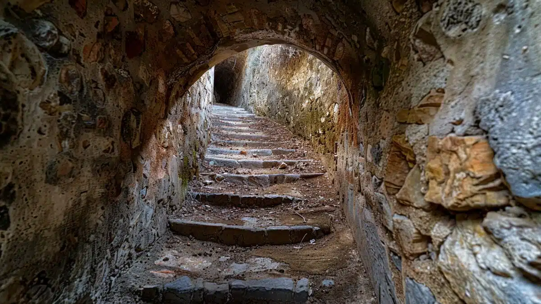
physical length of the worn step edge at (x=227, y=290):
3 ft.
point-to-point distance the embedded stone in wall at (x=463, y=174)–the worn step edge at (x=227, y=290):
5 ft.
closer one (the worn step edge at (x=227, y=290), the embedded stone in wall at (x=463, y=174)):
The embedded stone in wall.
